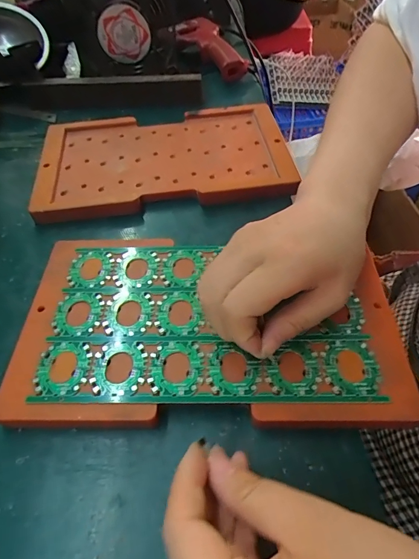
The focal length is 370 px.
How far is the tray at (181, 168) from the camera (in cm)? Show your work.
Endpoints: (30, 195), (296, 166)
True size ≈ 26.0 cm
Size in pixels = √((296 - 30)² + (195 - 166)²) = 268 px
Depth = focal length · true size / size in pixels = 370 · 26.0 / 268 = 35.9 cm
